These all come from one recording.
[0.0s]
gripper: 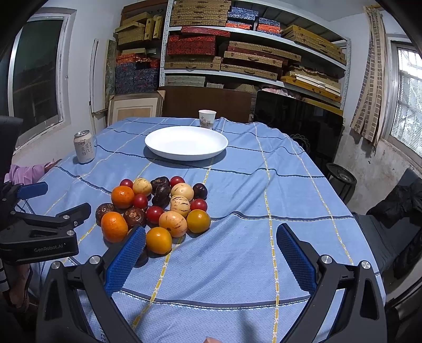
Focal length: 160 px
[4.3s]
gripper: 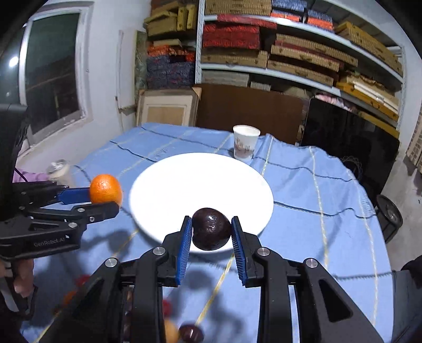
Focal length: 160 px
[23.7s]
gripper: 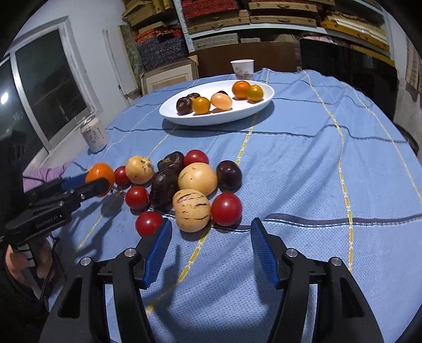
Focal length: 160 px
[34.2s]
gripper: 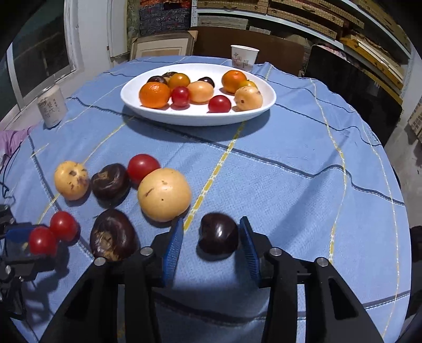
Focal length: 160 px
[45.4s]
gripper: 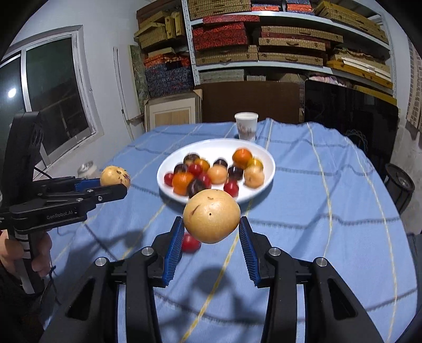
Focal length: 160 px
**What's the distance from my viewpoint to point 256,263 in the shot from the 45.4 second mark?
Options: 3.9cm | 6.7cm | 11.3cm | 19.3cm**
6.7cm

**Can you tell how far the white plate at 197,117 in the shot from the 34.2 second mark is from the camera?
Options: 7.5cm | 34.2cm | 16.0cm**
16.0cm

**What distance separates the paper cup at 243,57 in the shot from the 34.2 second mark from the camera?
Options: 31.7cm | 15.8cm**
31.7cm

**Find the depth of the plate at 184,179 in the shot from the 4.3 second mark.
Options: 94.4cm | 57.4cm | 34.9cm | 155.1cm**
34.9cm

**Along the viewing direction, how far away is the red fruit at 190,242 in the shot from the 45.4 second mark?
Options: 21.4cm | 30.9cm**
21.4cm

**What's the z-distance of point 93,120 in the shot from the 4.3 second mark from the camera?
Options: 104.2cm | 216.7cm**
104.2cm

